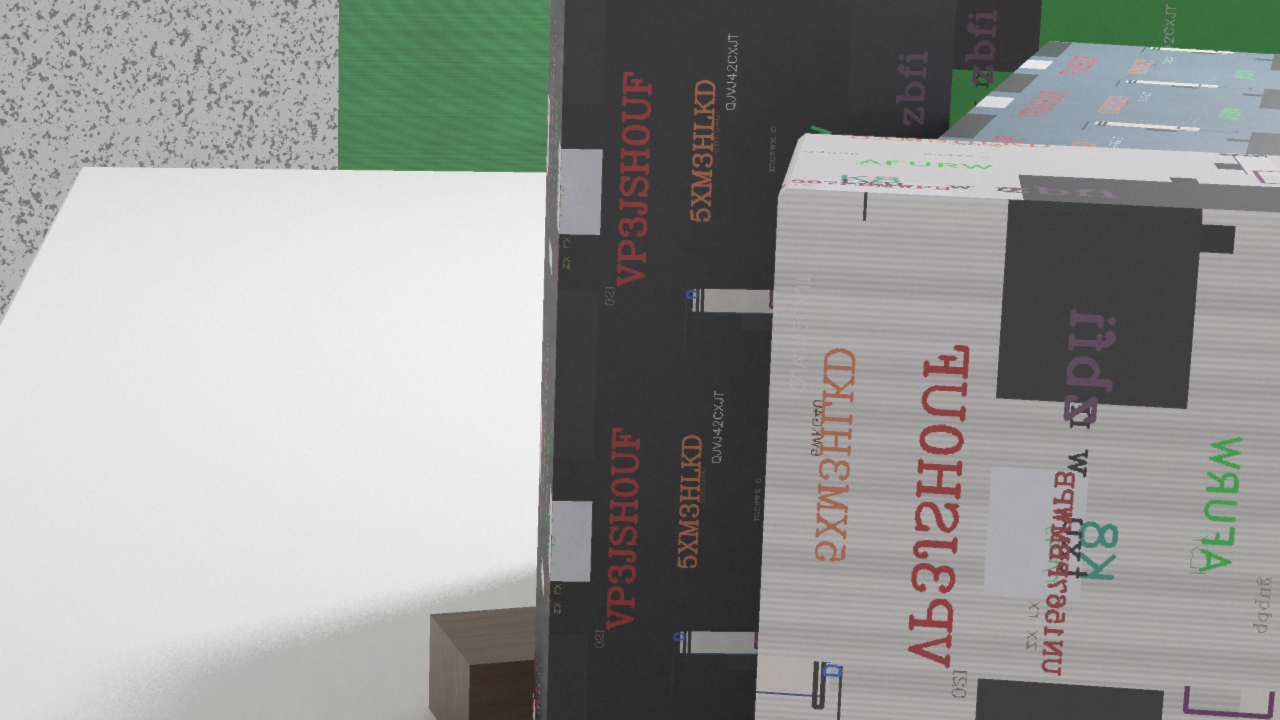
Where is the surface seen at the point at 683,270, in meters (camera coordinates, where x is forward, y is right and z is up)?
(0.465, 0.008, 0.016)

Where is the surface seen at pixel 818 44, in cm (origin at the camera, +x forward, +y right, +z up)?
(45.8, 3.1, 5.5)

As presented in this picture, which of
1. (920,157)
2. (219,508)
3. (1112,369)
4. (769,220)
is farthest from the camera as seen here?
(219,508)

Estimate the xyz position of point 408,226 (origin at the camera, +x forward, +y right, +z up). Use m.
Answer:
(1.179, -0.103, 0.060)

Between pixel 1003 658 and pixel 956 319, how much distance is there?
0.04 meters

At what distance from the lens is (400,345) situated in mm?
947

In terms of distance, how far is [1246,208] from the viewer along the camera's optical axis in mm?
257

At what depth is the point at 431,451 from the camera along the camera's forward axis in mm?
807

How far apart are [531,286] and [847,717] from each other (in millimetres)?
792

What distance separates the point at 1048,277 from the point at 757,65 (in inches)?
8.06

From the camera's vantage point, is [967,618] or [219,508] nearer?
[967,618]

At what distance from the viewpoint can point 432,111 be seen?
178.4 cm

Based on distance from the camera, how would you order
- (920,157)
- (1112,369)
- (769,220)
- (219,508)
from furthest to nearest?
(219,508) → (769,220) → (920,157) → (1112,369)

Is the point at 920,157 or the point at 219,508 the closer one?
the point at 920,157

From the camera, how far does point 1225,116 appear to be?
477 millimetres

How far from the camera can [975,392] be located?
0.26 m

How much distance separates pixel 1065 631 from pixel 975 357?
0.03m

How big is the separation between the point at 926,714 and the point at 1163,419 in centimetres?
3.9

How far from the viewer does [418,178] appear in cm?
130.9

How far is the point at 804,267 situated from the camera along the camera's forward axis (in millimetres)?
261

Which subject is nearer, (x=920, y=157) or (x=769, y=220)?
(x=920, y=157)

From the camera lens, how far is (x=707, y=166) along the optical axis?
461mm

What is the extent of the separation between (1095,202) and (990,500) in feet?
0.10
